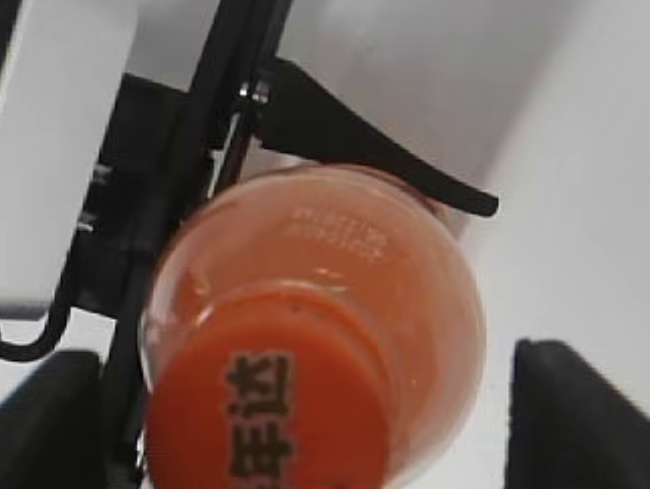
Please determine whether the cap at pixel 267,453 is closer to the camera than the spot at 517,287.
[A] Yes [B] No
[A] Yes
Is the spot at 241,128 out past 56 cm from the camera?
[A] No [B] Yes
[A] No
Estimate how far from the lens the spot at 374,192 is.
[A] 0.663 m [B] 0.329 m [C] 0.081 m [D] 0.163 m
[D] 0.163 m
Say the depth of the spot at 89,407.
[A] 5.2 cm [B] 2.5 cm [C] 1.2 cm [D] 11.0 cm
[D] 11.0 cm
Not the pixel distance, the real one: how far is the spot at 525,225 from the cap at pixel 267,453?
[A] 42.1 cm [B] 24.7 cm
[B] 24.7 cm
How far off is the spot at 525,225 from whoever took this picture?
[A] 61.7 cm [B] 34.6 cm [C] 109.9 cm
[B] 34.6 cm
